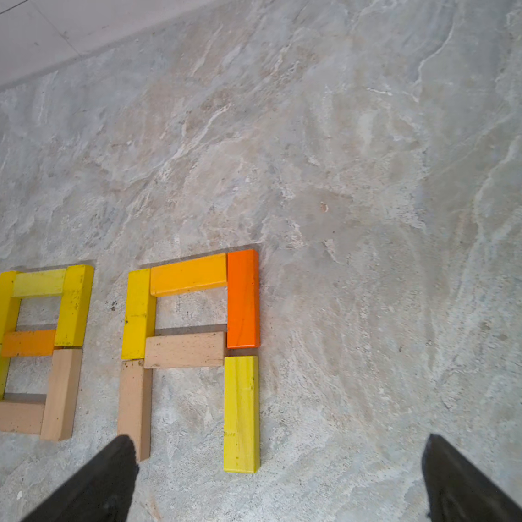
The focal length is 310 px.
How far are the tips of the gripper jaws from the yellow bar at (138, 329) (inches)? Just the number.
10.9
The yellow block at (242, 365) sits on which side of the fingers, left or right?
left
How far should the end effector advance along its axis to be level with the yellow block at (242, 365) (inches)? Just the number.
6.1
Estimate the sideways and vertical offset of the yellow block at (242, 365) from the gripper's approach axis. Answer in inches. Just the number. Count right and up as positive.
-1.2, -4.4
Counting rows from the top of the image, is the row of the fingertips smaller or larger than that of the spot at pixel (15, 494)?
smaller
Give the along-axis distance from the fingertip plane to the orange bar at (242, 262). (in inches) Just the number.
8.6
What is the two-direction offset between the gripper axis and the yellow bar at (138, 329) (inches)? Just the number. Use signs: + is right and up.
-5.8, -4.4
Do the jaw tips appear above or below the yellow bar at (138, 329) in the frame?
below
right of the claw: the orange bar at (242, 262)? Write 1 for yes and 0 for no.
0
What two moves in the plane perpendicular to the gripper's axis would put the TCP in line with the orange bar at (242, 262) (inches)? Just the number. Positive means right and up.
-1.3, -1.7
